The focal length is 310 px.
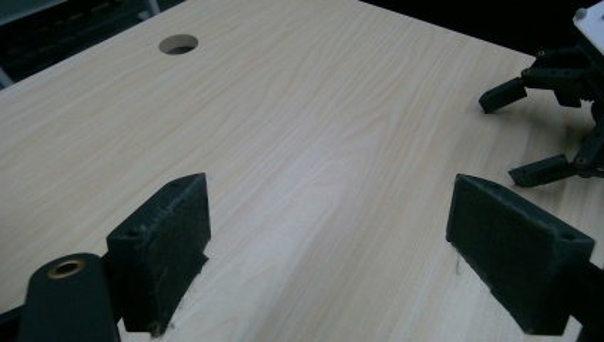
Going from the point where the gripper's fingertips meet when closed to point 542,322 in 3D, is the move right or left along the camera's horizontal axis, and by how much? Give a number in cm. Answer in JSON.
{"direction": "right", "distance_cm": 4.3}

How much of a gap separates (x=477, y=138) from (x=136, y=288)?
13.04 inches

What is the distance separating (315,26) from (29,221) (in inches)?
15.25

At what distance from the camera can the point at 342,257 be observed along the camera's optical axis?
232 millimetres

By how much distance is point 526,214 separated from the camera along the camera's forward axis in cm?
7.0

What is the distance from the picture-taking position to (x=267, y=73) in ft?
1.197

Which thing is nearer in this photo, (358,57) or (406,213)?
(406,213)

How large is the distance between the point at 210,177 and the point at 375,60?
0.832ft

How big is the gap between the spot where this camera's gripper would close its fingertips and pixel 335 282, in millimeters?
130

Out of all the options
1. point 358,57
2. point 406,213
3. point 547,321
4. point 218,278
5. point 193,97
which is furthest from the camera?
point 358,57

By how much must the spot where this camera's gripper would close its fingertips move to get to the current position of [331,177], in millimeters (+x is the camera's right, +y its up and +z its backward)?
(16, 2, -163)

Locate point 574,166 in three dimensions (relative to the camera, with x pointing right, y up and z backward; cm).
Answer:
(21.2, 0.4, -23.9)

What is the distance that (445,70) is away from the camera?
15.00 inches

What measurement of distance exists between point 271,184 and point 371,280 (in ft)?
0.367

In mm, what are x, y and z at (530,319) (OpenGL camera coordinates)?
(51, -33, -68)

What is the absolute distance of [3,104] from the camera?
322mm

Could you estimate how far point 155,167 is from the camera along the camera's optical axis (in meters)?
0.277

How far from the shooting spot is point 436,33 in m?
0.432

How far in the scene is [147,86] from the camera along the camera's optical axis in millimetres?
345

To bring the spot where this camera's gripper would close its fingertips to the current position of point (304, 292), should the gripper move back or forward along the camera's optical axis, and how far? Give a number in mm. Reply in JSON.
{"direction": "forward", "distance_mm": 102}

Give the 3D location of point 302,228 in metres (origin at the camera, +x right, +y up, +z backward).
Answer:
(0.000, -0.046, -0.245)

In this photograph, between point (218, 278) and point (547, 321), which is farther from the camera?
point (218, 278)

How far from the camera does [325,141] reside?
0.302 m

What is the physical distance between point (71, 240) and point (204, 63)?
0.237m

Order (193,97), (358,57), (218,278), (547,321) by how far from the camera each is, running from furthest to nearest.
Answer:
(358,57), (193,97), (218,278), (547,321)
